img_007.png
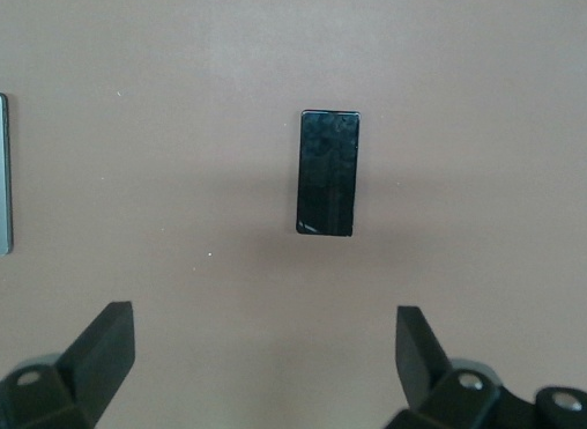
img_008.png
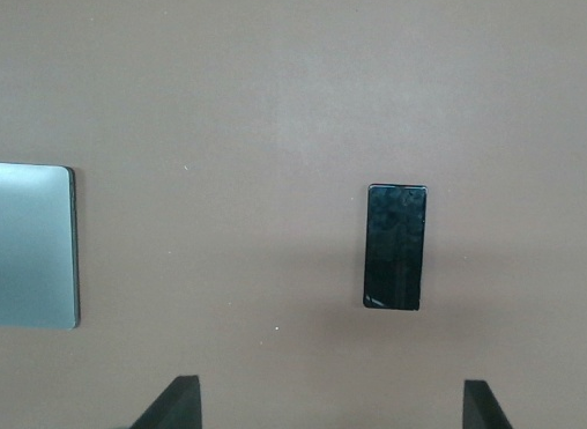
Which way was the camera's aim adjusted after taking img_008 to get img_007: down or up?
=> Down.
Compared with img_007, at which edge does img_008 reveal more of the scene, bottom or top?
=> Top.
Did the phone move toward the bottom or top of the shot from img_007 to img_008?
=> Bottom.
